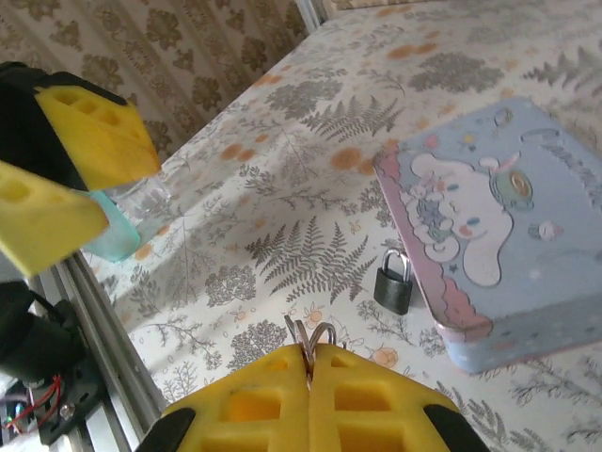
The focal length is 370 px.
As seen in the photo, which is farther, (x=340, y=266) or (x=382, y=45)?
(x=382, y=45)

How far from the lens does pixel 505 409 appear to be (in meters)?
0.226

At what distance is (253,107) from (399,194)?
45.6cm

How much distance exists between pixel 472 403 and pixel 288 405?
0.719 feet

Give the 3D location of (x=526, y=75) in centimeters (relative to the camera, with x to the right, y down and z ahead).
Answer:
(25.3, -17.0, 41.3)

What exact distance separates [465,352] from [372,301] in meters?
0.101

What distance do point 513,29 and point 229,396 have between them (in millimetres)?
582

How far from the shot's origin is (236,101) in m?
0.708

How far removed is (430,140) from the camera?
29.7 centimetres

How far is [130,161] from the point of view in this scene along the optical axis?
0.180m

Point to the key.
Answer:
(306, 344)

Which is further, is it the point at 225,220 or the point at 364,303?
the point at 225,220

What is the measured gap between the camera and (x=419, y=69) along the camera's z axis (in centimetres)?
51.3

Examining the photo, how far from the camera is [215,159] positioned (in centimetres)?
59.2

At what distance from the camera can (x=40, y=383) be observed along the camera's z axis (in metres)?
0.390

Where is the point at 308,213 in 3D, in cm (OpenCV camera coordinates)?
(0.5, -1.4, 41.8)

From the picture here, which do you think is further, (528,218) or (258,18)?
(258,18)

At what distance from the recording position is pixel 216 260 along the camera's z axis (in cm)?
43.1
